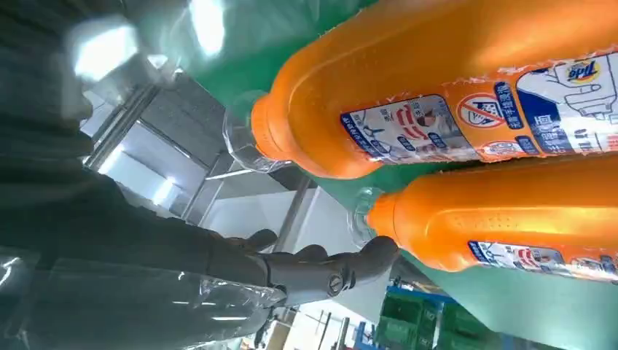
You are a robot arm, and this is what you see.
I'd like the distance from the camera to the spot at column 580, row 98. Measure in millimetres. Just the number.
Answer:
89
Straight-line distance, the spot at column 374, row 163 to the spot at column 340, row 239, in millimetres? Just the number.
Answer:
1259
Which is farther from the spot the photo was taken from, the spot at column 340, row 239 or the spot at column 538, row 34?
Answer:
spot at column 340, row 239
Length of the straight line joining the spot at column 545, row 261 and the spot at column 580, row 98, in millimetres? Just the number.
Answer:
130
What distance separates the spot at column 505, row 219 from the camera, in millimetres? Just the number.
Answer:
188
Identify the one closer to the camera: the spot at column 508, row 28 or the spot at column 545, row 261.
Answer:
spot at column 508, row 28
